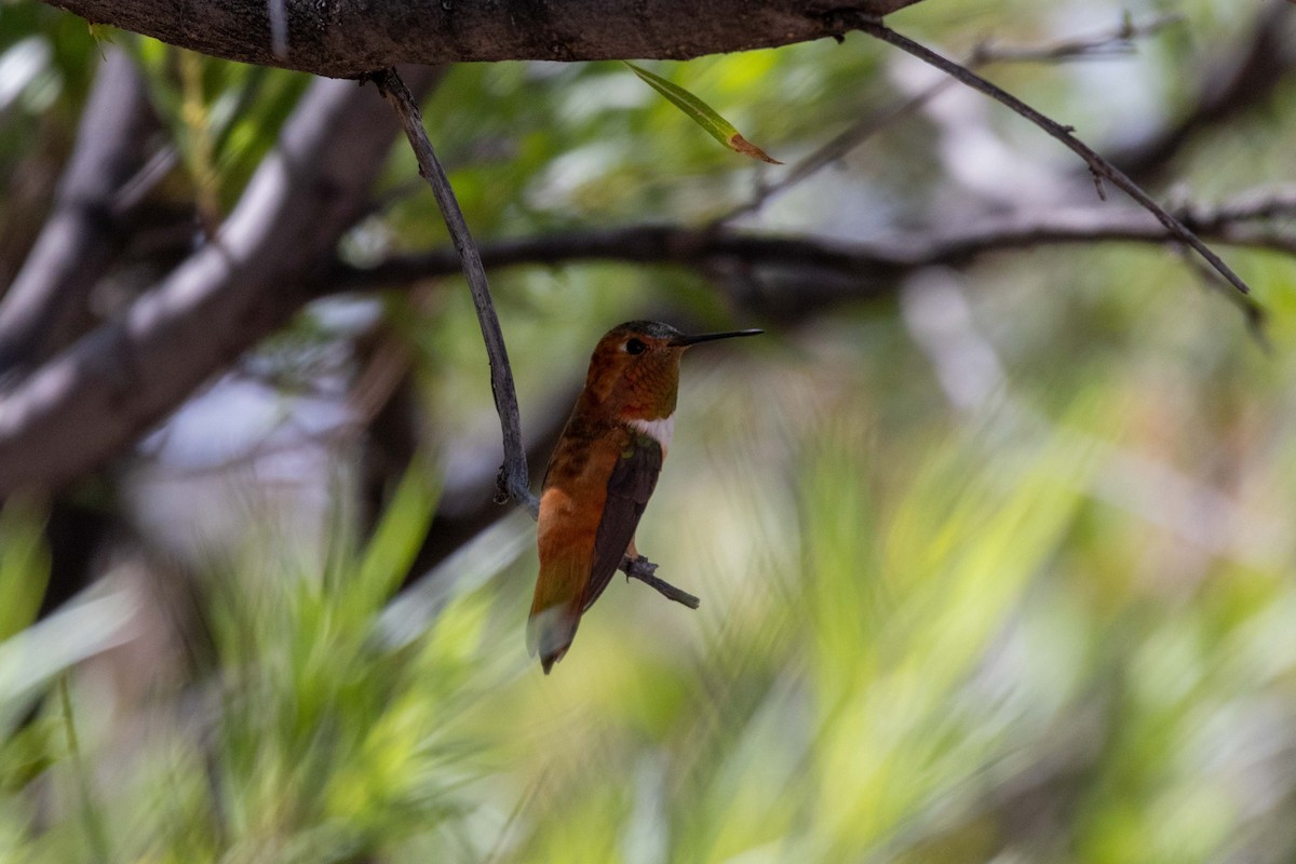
**Question:** Range to the hummingbird @ (x=604, y=474) in cm?
**Answer:** 39cm

**Question:** Can you tell me which is farther away, the spot at (x=636, y=42) or the spot at (x=733, y=637)?
**Answer:** The spot at (x=733, y=637)

**Question:** What's the camera depth reading for the spot at (x=968, y=710) in cm?
**Answer:** 36cm

**Question:** What's the range from the camera to the spot at (x=755, y=653) in cm?
**Answer:** 36cm

**Question:** How far do you reckon the spot at (x=636, y=42) is from the hummingbird @ (x=604, y=474) in cm?
**Answer:** 14cm

